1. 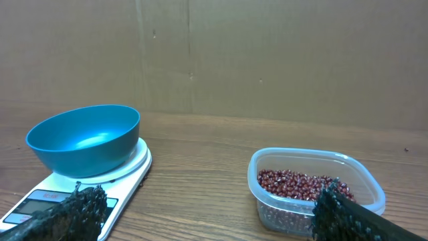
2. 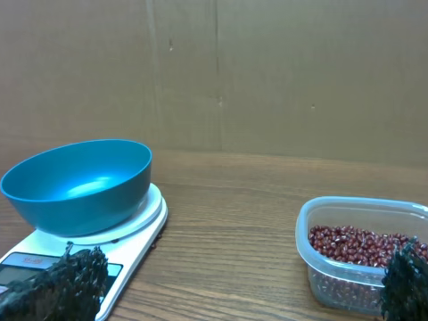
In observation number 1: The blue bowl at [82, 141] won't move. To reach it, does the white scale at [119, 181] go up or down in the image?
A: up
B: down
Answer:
A
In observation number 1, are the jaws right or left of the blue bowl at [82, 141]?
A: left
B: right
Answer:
B
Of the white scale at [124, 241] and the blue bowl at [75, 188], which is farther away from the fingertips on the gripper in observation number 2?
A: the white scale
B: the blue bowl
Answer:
B
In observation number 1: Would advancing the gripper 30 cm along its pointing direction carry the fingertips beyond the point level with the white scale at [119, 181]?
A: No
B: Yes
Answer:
B
